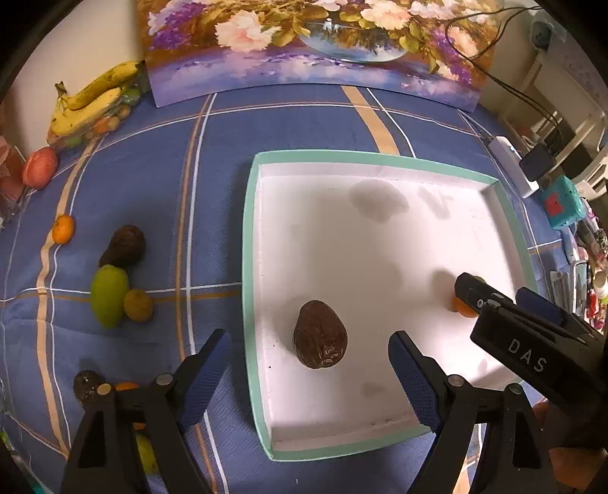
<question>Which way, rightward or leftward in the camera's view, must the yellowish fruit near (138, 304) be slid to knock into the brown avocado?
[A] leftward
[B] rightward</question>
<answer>B</answer>
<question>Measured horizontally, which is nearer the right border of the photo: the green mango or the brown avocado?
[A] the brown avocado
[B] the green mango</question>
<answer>A</answer>
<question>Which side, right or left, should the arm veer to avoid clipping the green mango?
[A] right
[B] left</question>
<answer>A</answer>
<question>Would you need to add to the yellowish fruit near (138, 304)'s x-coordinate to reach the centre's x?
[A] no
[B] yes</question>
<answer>B</answer>
